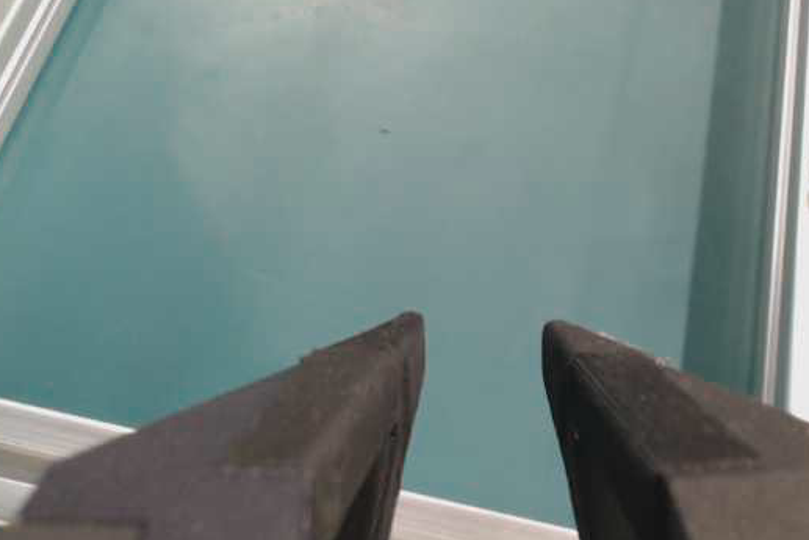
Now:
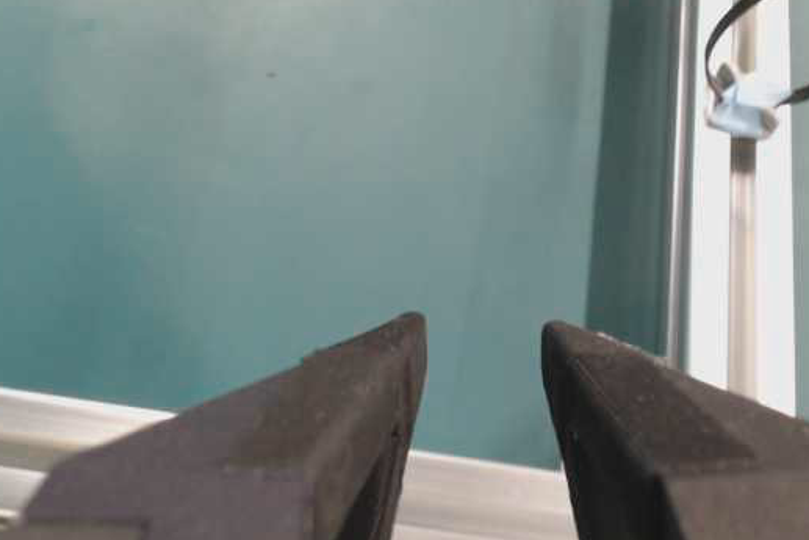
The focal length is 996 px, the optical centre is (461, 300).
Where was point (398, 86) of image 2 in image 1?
[503, 149]
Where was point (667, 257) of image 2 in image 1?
[761, 337]
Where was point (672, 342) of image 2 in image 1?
hidden
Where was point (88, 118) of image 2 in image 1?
[205, 159]
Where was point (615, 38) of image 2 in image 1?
[717, 115]
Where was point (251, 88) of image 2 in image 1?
[362, 141]
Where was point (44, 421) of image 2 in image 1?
hidden
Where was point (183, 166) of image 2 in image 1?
[293, 213]
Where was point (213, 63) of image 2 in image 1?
[327, 114]
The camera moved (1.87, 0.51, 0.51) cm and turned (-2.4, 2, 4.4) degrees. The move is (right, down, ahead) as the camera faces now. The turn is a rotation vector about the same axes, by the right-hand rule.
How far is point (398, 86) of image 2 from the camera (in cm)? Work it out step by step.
In image 1: (503, 149)
Lens distortion: small
Without the rotation = (503, 149) rotated by (2.4, -2, -4.4) degrees = (455, 105)
Parallax in x = 455 - 398 = 57 px
Pixels from centre = 455 - 461 = -6 px
Depth = (focal length × move right - pixels from centre × move ahead) / parallax = (996 × 1.87 - (-6) × 0.51) / 57 = (1862.52 - (-3.06)) / 57 = 1865.58 / 57 = 32.7 cm
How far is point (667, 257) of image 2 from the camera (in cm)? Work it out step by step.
In image 1: (761, 337)
Lens distortion: small
Without the rotation = (761, 337) rotated by (2.4, -2, -4.4) degrees = (724, 274)
Parallax in x = 724 - 667 = 57 px
Pixels from centre = 724 - 461 = 263 px
Depth = (focal length × move right - pixels from centre × move ahead) / parallax = (996 × 1.87 - 263 × 0.51) / 57 = (1862.52 - 134.13) / 57 = 1728.39 / 57 = 30.3 cm
